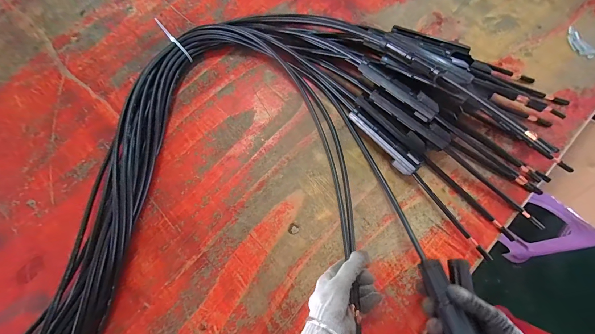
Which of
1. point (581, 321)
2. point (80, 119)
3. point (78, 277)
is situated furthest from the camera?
point (581, 321)

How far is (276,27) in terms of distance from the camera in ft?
1.864

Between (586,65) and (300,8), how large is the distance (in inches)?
23.89

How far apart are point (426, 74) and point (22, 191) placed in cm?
74.5

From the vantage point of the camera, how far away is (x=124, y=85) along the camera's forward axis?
57.3 centimetres

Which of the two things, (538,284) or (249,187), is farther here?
(538,284)

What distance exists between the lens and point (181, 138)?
0.529 meters

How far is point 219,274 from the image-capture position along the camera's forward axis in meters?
0.449

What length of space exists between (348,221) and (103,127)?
0.514m

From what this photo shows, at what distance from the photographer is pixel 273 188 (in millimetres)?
490

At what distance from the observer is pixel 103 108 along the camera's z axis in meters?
0.561

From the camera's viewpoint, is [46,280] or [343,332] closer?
[343,332]

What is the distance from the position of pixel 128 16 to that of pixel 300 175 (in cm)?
56.6

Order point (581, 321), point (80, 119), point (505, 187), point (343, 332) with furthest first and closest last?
point (581, 321) → point (80, 119) → point (505, 187) → point (343, 332)

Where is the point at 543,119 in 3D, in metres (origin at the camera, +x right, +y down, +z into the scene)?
(0.460, -0.090, 0.506)

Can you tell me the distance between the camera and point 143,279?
17.68 inches

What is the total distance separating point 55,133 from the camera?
0.543m

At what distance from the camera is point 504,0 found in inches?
24.17

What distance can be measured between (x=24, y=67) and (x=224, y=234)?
596mm

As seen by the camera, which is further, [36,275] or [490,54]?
[490,54]

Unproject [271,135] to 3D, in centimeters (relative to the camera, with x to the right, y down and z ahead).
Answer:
(-5.0, -6.2, 52.9)

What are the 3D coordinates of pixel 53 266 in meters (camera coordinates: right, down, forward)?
(-0.416, 0.170, 0.462)

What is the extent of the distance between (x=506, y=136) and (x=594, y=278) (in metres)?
1.114
